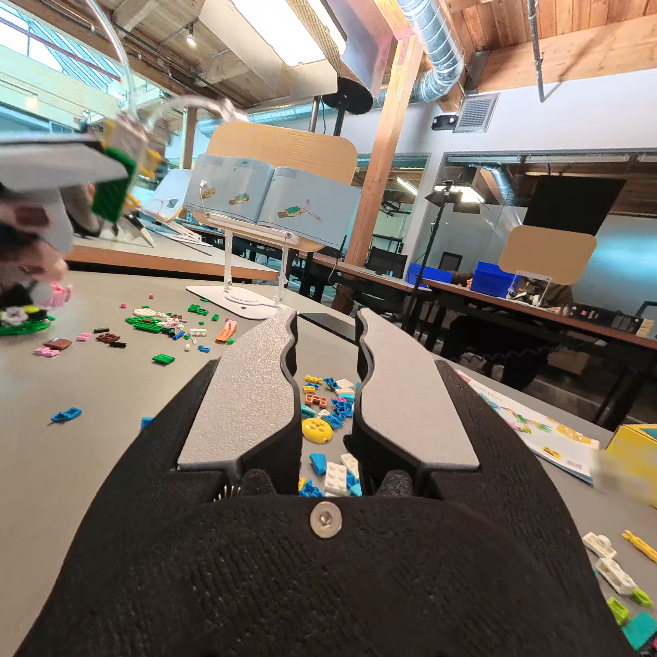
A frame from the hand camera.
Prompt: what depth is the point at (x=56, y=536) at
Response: Judging by eye, the point at (x=56, y=536) is 13.6 cm from the camera.

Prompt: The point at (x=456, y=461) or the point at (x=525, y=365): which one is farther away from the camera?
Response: Comparing the point at (x=525, y=365) and the point at (x=456, y=461), the more distant object is the point at (x=525, y=365).

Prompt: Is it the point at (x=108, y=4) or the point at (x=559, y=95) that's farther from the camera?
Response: Of the point at (x=108, y=4) and the point at (x=559, y=95), the more distant from the viewpoint is the point at (x=108, y=4).

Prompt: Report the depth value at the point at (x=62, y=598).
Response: The range from the camera to the point at (x=62, y=598) is 4.3 cm.

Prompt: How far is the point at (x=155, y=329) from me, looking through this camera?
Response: The camera's distance to the point at (x=155, y=329) comes out to 37.2 cm.

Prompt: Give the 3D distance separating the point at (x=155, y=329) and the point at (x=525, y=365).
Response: The estimated distance from the point at (x=525, y=365) to the point at (x=155, y=329) is 167.6 cm.

